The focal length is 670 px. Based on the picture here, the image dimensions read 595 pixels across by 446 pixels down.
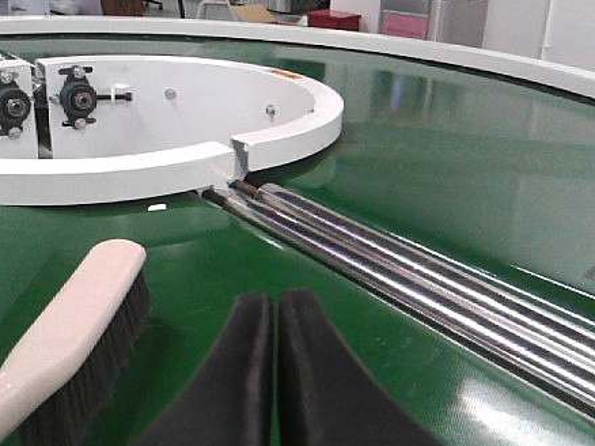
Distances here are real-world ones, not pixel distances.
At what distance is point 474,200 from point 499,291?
197 mm

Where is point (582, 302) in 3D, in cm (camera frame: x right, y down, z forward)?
(21.1, 5.8, 51.7)

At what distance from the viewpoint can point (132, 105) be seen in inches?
44.70

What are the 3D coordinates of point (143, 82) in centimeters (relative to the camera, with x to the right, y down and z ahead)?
(-26.5, -24.2, 113.1)

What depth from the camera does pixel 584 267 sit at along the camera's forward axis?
1.893 ft

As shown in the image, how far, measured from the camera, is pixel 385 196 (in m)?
0.705

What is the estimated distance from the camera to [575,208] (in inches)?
27.50

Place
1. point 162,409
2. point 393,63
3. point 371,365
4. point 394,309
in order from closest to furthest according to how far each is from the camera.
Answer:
point 162,409 < point 371,365 < point 394,309 < point 393,63

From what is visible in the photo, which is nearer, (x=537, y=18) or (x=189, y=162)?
(x=189, y=162)

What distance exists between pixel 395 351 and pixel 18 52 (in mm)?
1203

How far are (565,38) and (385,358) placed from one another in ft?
11.205

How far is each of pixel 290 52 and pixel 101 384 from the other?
1251 mm

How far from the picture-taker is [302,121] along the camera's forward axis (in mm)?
796

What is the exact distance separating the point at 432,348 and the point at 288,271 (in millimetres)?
137

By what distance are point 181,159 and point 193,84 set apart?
51.7 cm

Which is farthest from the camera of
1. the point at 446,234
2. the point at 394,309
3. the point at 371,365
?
the point at 446,234

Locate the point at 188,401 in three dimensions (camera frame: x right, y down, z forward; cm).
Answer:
(-1.3, 2.2, 8.3)

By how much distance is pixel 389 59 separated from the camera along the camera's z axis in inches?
58.10

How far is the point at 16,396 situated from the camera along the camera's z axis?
0.947ft

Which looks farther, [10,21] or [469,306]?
[10,21]

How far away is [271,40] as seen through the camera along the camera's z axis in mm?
1645

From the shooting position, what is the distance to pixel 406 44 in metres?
1.484

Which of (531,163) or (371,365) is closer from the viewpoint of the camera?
(371,365)
